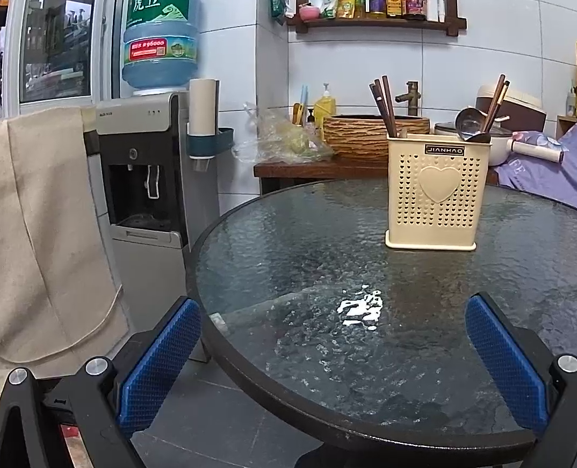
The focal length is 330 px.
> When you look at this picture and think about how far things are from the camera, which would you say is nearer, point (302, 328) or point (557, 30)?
Point (302, 328), I think.
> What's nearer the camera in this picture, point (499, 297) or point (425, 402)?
Point (425, 402) is in front.
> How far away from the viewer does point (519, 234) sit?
Roughly 45.3 centimetres.
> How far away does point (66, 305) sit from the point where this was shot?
86.7 centimetres from the camera.
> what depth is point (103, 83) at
About 95.9 centimetres from the camera.
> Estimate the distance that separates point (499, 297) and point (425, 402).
Around 18.0 centimetres.
